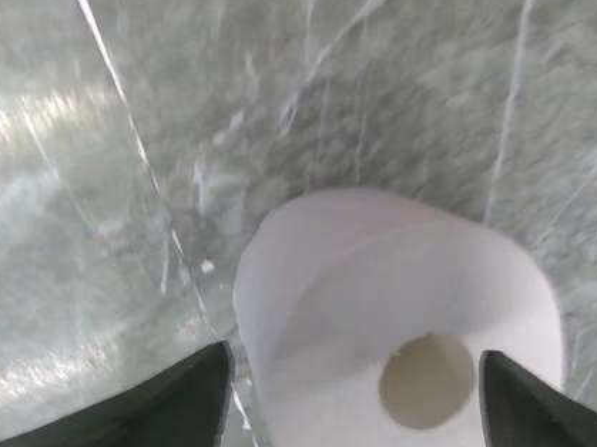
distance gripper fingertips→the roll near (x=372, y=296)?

Measured from the fingertips, the roll near (x=372, y=296) is 2.6 centimeters away.

